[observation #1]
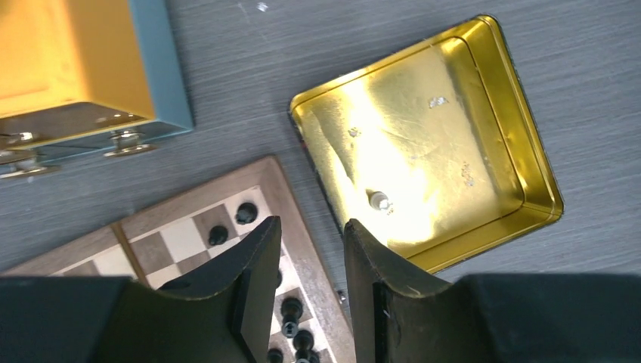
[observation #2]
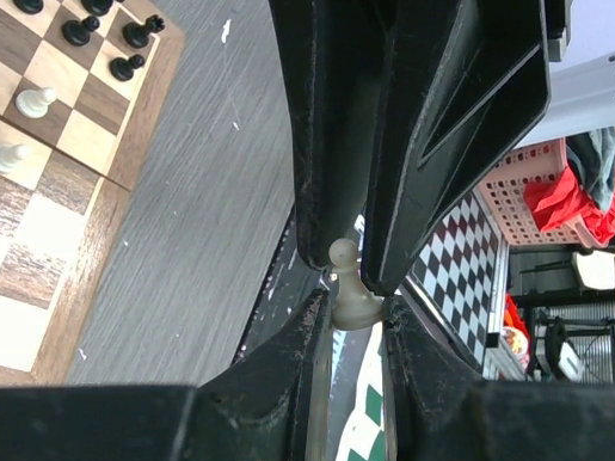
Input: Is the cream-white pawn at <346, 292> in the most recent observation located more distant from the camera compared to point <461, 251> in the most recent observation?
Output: No.
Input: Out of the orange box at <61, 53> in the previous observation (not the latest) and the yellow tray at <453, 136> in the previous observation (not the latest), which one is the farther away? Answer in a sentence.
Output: That would be the yellow tray.
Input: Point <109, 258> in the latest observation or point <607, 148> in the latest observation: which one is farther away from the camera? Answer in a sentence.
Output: Point <607, 148> in the latest observation, it's more distant.
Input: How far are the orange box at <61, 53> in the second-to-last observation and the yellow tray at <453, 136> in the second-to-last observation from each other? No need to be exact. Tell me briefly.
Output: Roughly 0.28 meters.
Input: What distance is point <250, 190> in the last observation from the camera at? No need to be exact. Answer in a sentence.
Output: Its depth is about 0.48 meters.
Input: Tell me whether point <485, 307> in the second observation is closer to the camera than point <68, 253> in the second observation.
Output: No.
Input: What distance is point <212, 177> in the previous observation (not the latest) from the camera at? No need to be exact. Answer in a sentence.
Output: Its depth is about 0.30 meters.
